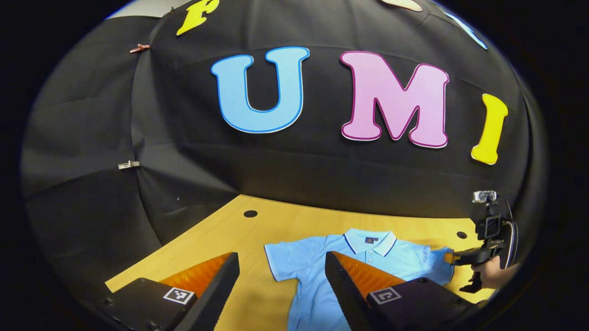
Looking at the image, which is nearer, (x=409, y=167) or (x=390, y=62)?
(x=390, y=62)

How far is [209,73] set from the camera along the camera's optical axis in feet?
1.664

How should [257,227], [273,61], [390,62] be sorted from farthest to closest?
[257,227] → [273,61] → [390,62]

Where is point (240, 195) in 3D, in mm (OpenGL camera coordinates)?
(-242, -150, -750)

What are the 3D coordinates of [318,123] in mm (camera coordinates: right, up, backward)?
(72, 140, -504)

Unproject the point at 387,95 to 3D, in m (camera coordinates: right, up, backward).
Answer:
(0.260, 0.223, -0.411)

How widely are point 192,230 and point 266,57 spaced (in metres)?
0.680

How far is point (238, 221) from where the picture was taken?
0.558m

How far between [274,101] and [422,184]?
0.576m

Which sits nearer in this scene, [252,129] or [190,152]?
[252,129]

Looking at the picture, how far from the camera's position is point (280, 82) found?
47.1cm

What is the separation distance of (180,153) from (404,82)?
2.898 feet

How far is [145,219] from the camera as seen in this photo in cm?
57.3

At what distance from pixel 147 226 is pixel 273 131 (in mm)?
775

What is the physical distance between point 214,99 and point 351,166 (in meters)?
0.530

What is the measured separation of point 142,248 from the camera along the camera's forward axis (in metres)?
0.523

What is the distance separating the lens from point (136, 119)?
1.728ft

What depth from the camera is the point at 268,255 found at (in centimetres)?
41.0

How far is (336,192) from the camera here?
1.987 feet

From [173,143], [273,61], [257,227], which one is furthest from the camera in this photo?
[173,143]

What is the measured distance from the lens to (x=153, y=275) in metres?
0.260

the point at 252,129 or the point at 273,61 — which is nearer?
the point at 273,61

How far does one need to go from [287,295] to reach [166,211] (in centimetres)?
69.1
